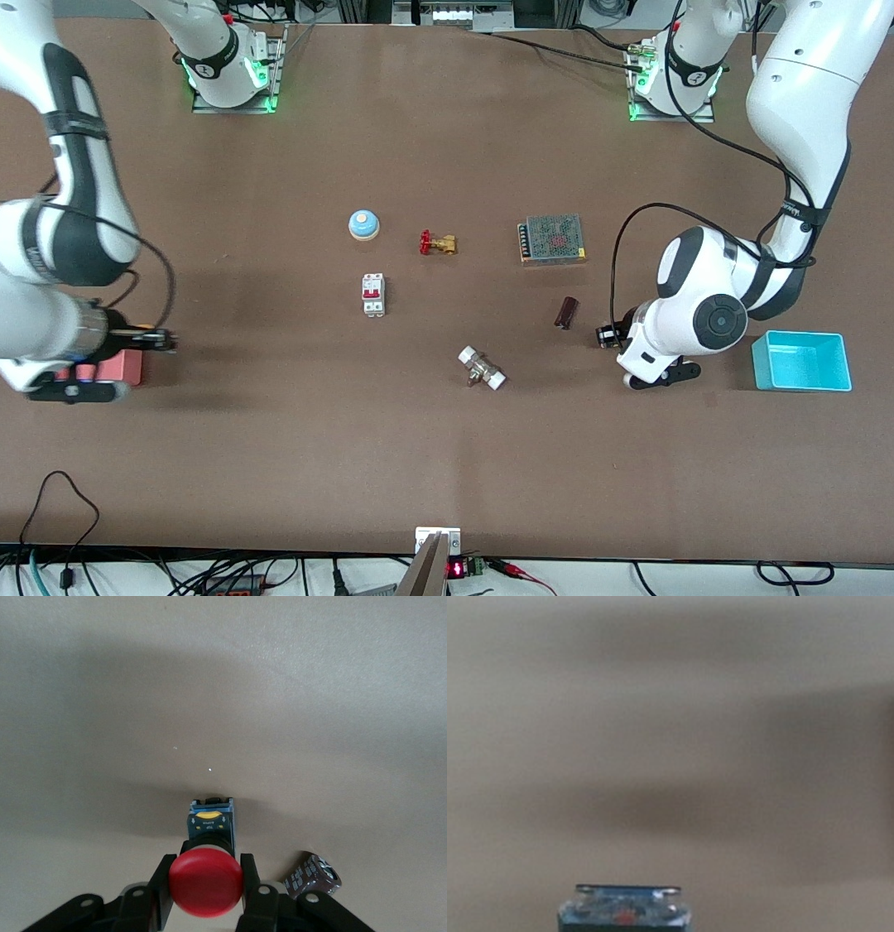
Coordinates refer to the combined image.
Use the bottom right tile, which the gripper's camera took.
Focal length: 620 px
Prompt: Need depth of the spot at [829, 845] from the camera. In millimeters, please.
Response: 345 millimeters

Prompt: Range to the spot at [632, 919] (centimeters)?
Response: 16.3 centimeters

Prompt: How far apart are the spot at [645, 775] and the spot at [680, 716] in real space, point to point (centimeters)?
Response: 3.7 centimeters

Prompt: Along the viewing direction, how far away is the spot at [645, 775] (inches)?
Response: 13.1 inches

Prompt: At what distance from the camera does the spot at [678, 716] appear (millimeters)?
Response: 324 millimeters

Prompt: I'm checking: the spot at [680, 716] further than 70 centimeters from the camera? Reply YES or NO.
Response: NO

